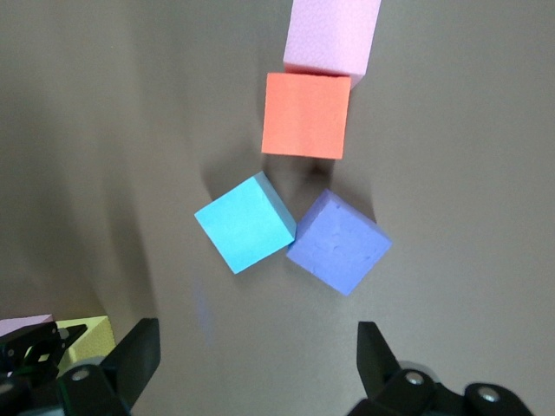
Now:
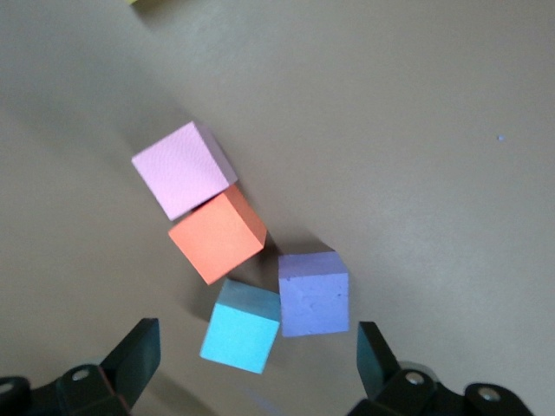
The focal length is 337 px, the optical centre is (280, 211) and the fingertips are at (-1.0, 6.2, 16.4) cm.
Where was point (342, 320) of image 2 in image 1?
[352, 282]
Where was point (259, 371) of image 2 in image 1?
[236, 271]
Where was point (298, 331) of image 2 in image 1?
[303, 262]
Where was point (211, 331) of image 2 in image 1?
[224, 198]
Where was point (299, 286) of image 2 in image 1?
[342, 221]
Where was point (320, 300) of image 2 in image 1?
[347, 248]
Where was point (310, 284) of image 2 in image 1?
[352, 226]
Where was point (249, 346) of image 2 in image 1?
[248, 239]
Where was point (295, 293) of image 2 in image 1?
[332, 224]
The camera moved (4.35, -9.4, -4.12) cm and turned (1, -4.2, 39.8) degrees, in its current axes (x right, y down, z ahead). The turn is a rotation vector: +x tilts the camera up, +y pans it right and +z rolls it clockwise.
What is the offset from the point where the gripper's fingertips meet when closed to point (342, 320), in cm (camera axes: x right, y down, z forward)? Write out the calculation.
Match in image 1: (352, 282)
Lens distortion: small
With the camera's turn undone = (352, 282) rotated by (-1, 4.2, -39.8) degrees = (408, 217)
Shift in y = 217 - 320 = -103 px
Pixels from centre = 217 - 211 = 6 px
Depth = (focal length · move down - pixels from centre · move ahead) / shift = (337 · (-9.4) - 6 · (-4.12)) / (-103) = (-3167.8 - (-24.72)) / (-103) = -3143.08 / (-103) = 30.5 cm
Right of the camera = (x - centre x) · depth / focal length = (342 - 280) · 30.5 / 337 = 5.6 cm
Down from the camera = (y - centre y) · depth / focal length = (320 - 211) · 30.5 / 337 = 9.9 cm
From the fingertips = (right, down, depth) - fingertips = (5.6, 9.9, 30.5) - (-1.0, 6.2, 16.4) = (6.6, 3.7, 14.1) cm
Between the fingers? no
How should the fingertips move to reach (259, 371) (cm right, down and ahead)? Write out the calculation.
Match in image 1: (236, 271)
Lens distortion: small
With the camera's turn undone = (236, 271) rotated by (-1, 4.2, -39.8) degrees = (309, 283)
Shift in y = 283 - 371 = -88 px
Pixels from centre = 283 - 211 = 72 px
Depth = (focal length · move down - pixels from centre · move ahead) / shift = (337 · (-9.4) - 72 · (-4.12)) / (-88) = (-3167.8 - (-296.64)) / (-88) = -2871.16 / (-88) = 32.6 cm
Right of the camera = (x - centre x) · depth / focal length = (259 - 280) · 32.6 / 337 = -2.0 cm
Down from the camera = (y - centre y) · depth / focal length = (371 - 211) · 32.6 / 337 = 15.5 cm
From the fingertips = (right, down, depth) - fingertips = (-2.0, 15.5, 32.6) - (-1.0, 6.2, 16.4) = (-1.0, 9.3, 16.2) cm
Between the fingers? no
